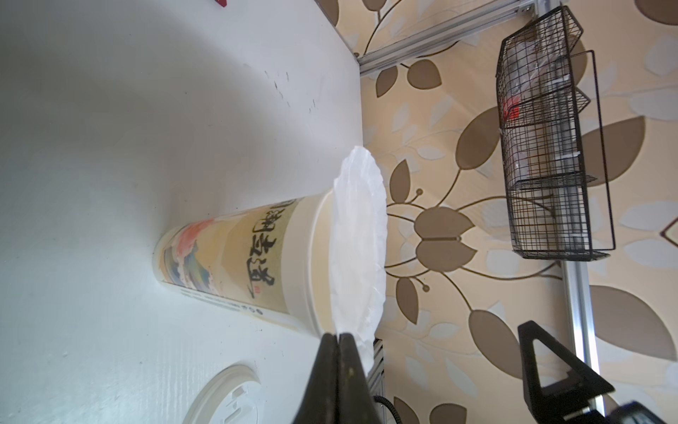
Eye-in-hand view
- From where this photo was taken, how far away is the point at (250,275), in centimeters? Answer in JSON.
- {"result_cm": 12.6}
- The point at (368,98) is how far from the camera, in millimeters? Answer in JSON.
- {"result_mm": 699}
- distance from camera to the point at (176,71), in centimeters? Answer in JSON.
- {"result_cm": 22.2}
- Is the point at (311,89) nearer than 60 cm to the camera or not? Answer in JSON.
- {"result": true}
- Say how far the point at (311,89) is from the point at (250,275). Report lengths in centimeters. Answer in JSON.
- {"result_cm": 38.0}
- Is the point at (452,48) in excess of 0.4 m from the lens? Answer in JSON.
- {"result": true}
